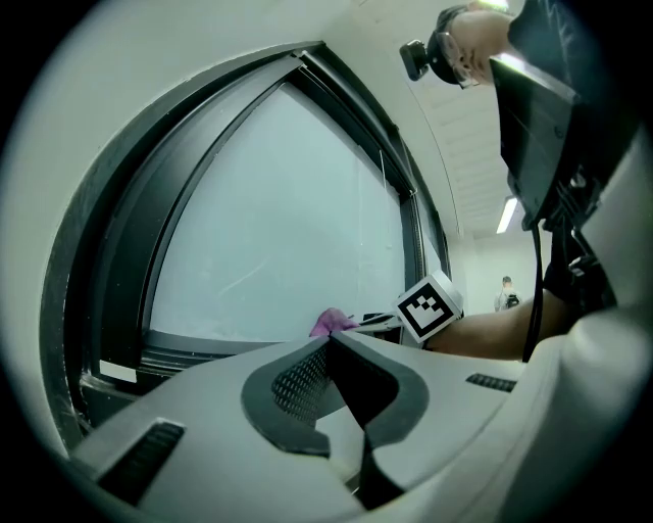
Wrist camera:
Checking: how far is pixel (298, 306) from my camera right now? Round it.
27 cm.

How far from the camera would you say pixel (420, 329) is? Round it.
16 cm.

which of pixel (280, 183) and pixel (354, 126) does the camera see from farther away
Pixel (354, 126).

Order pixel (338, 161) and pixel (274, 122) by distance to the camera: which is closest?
Pixel (274, 122).

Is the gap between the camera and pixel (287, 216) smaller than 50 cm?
Yep.

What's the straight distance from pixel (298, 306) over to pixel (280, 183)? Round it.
24 cm.

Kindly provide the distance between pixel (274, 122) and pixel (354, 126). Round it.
36 cm.

